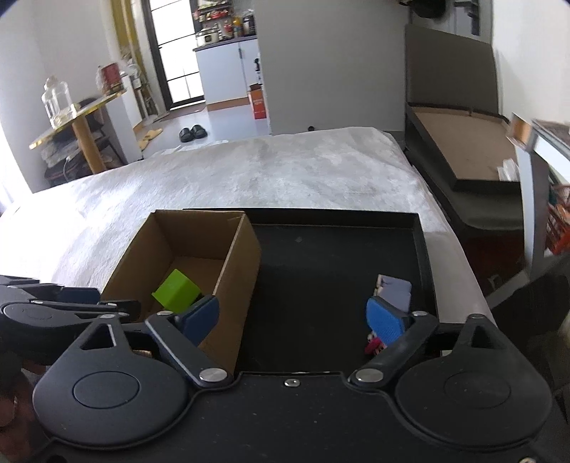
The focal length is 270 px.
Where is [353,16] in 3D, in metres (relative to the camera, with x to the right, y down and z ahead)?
(0.334, -1.190, 1.065)

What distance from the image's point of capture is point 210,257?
1.239 feet

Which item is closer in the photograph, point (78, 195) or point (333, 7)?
point (78, 195)

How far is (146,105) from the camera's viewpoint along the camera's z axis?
8.305 feet

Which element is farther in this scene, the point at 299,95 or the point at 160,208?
the point at 299,95

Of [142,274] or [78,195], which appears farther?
[78,195]

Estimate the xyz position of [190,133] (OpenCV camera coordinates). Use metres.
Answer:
(-0.796, -0.803, 1.894)

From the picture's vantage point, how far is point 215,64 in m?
2.127

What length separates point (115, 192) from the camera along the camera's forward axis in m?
0.631

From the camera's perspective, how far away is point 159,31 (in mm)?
2100

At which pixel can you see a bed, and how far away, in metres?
[249,167], 0.603 metres

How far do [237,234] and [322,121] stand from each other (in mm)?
1452

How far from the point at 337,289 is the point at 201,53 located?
2649 millimetres

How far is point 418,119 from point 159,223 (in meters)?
0.629

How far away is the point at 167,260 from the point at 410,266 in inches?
13.95

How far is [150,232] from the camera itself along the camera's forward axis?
0.335 m

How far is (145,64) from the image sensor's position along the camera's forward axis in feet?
7.569

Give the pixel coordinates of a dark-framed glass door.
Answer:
[178,53]

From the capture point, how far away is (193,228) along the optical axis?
1.135ft
